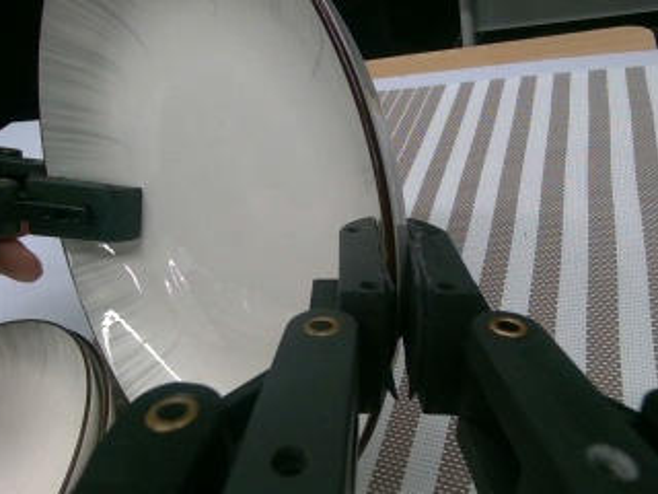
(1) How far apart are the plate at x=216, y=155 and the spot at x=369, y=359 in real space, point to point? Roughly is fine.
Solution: 116 mm.
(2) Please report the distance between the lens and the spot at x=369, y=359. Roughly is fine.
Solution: 78 mm.
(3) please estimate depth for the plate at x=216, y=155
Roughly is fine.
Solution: 168 mm.
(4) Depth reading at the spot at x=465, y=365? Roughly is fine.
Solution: 72 mm.
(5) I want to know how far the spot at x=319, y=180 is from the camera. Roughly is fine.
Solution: 135 mm.
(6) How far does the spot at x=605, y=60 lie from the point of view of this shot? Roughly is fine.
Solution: 305 mm.
